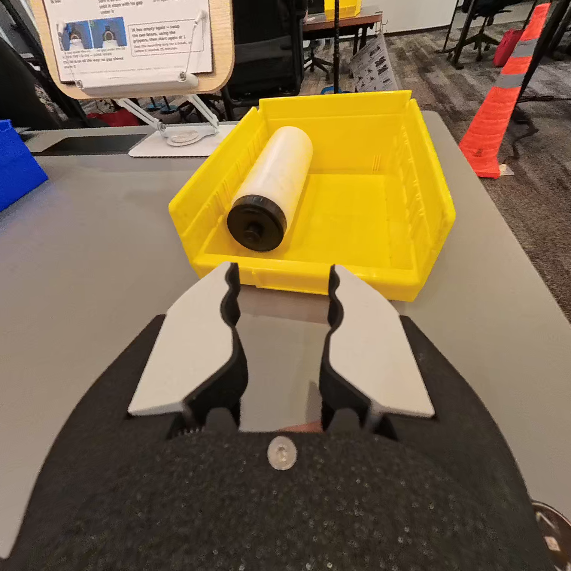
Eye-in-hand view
Question: What depth would a depth sensor at the camera report for pixel (5, 497)?
Answer: 169 mm

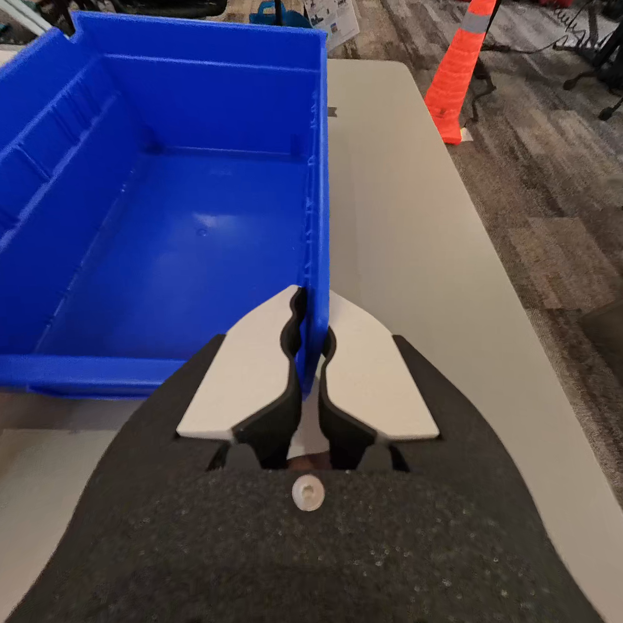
Question: What depth would a depth sensor at the camera report for pixel (8, 41)?
Answer: 1887 mm

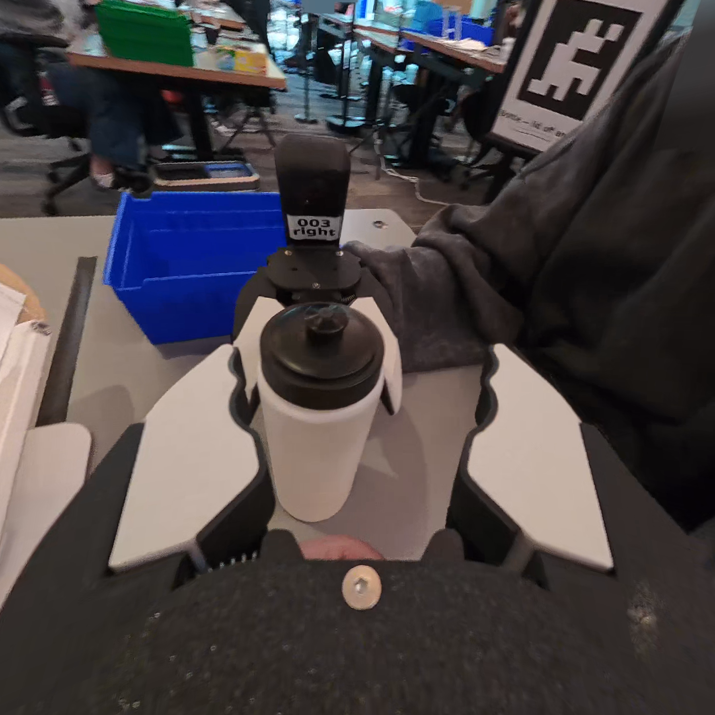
Question: What depth would a depth sensor at the camera report for pixel (158, 536)?
Answer: 60 mm

